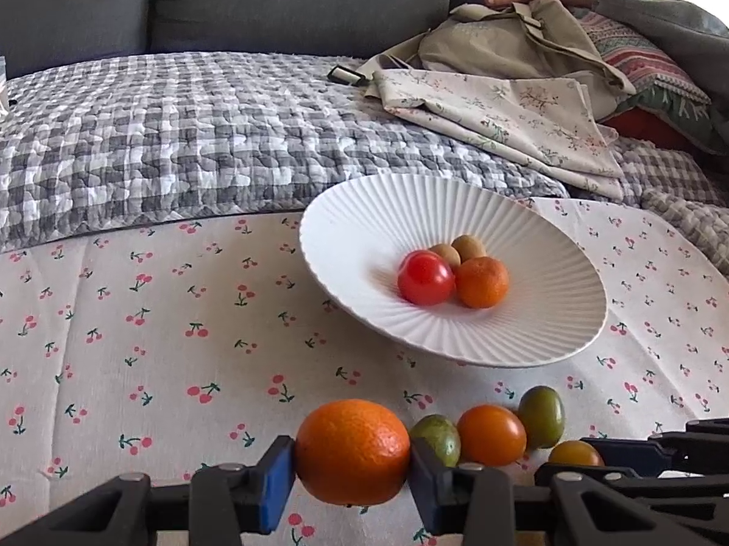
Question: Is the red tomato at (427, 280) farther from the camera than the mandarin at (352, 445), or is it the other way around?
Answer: The red tomato.

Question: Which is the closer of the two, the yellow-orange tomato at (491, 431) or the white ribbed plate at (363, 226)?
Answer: The yellow-orange tomato.

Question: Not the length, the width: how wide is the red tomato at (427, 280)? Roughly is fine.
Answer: 4 cm.

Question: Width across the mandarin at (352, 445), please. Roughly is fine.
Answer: 3 cm.

